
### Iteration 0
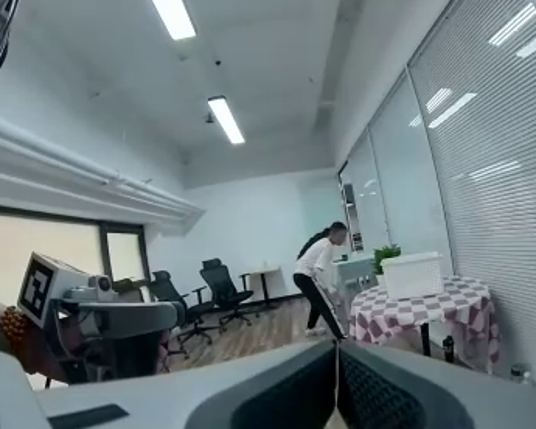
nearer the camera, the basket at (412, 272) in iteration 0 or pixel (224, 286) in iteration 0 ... the basket at (412, 272) in iteration 0

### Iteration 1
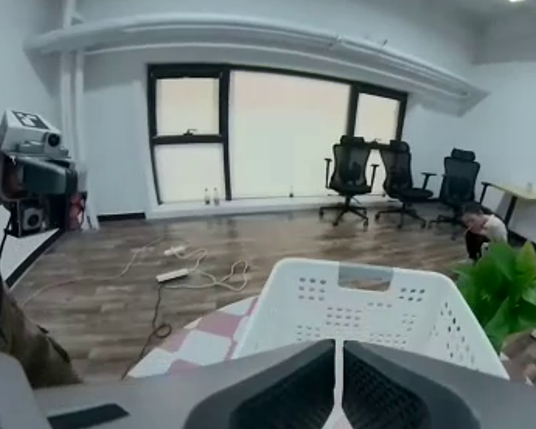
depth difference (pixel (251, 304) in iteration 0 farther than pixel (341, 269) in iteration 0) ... 162 cm
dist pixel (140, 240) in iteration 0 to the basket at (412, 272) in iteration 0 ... 396 cm
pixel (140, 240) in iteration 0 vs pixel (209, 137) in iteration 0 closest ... pixel (140, 240) in iteration 0
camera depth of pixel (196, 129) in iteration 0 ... 424 cm
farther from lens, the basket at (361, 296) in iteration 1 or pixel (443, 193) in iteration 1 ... pixel (443, 193) in iteration 1
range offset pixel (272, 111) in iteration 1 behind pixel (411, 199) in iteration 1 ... 44 cm
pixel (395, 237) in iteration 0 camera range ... 222 cm
